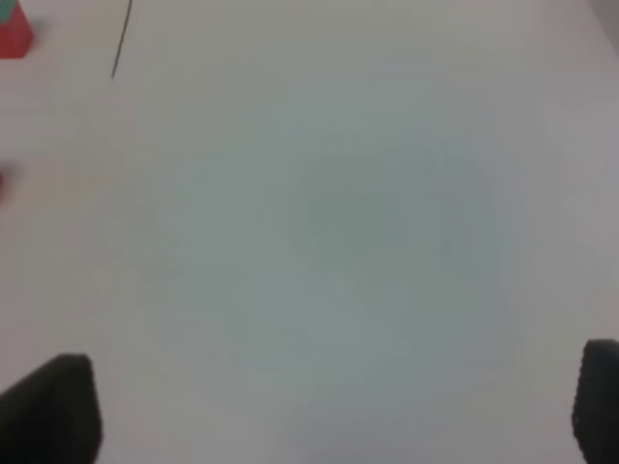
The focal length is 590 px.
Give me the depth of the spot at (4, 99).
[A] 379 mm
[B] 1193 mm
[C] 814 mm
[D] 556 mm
[D]
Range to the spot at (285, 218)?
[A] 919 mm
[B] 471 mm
[B]
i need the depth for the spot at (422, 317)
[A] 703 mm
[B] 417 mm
[B]
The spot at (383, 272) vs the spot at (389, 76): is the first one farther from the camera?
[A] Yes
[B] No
[B]
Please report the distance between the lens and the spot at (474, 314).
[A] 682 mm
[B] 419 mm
[B]
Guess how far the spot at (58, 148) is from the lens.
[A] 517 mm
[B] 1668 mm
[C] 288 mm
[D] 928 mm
[A]
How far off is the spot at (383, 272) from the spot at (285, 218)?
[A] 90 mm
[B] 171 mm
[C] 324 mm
[A]
